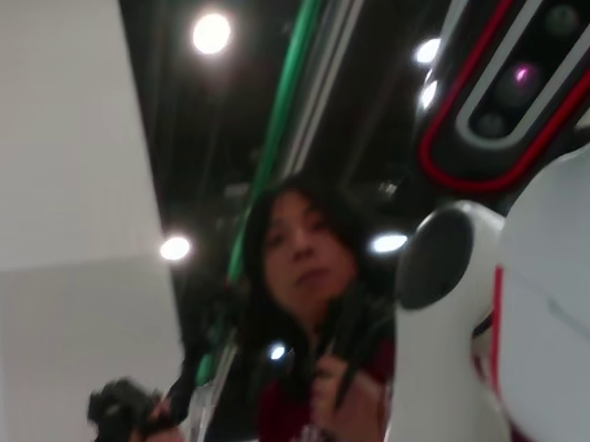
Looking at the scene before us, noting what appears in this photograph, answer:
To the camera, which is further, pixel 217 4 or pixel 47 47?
pixel 217 4

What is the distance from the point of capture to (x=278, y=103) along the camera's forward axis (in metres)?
4.68

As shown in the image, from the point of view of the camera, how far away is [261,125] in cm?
610.0

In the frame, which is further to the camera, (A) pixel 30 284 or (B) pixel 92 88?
(B) pixel 92 88

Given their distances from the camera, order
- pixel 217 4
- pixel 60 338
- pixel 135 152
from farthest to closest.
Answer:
pixel 217 4 → pixel 135 152 → pixel 60 338

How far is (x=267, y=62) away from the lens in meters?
5.54

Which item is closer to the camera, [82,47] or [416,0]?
[82,47]

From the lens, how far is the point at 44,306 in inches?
80.32

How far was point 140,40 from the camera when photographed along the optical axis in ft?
17.06

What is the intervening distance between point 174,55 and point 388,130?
1947 mm

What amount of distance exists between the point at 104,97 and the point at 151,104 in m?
3.24

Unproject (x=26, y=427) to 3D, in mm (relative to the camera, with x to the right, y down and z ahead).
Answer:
(-640, 493, 1847)

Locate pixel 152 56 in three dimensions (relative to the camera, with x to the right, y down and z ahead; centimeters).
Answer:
(-95.9, -110.9, 530.9)

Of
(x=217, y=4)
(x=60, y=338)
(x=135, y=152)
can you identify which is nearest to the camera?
(x=60, y=338)

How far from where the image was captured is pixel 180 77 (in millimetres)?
5540

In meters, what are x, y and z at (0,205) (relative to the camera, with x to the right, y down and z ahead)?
(-0.831, -0.044, 2.196)

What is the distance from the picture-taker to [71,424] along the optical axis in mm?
1901

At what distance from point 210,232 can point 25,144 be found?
4.89m

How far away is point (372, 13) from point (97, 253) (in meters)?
3.62

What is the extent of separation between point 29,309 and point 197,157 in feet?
14.31

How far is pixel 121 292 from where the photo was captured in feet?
6.98

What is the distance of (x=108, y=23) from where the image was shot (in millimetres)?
2792

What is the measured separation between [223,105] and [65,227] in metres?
3.75
